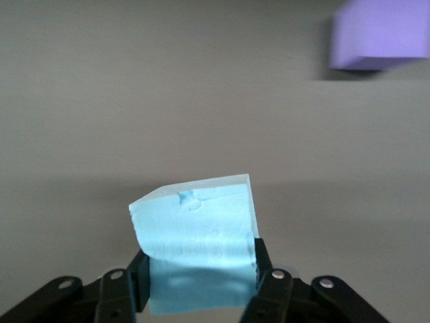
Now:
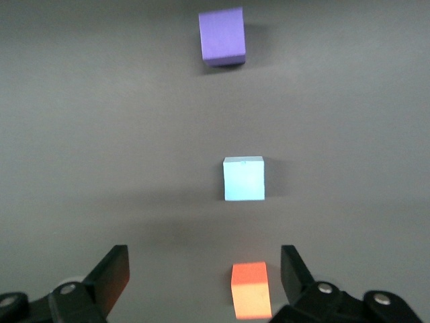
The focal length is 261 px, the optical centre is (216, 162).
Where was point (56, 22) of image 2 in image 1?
out of view
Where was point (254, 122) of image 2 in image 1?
[384, 154]
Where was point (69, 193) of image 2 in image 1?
[93, 228]
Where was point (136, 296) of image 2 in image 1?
out of view
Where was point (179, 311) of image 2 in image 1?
out of view
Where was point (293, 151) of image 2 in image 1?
out of view
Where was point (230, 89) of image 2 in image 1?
[359, 105]
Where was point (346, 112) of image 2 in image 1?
out of view
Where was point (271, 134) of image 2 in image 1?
[404, 174]
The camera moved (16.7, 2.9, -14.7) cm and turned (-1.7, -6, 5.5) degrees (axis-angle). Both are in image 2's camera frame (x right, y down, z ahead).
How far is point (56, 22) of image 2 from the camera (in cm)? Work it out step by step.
In image 1: out of view, so can't triangulate
Estimated depth ≈ 44.2 cm
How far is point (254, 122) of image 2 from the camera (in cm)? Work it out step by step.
In image 1: (384, 154)
Lens distortion: small
With the camera's turn undone = (384, 154) rotated by (1.7, 6, -5.5) degrees = (424, 127)
Parallax in x = 424 − 254 = 170 px
Pixels from centre = 424 − 216 = 208 px
Depth = (focal length × move right − pixels from centre × move ahead) / parallax = (261 × 16.7 − 208 × (-14.7)) / 170 = (4358.7 − (-3057.6)) / 170 = 7416.3 / 170 = 43.6 cm
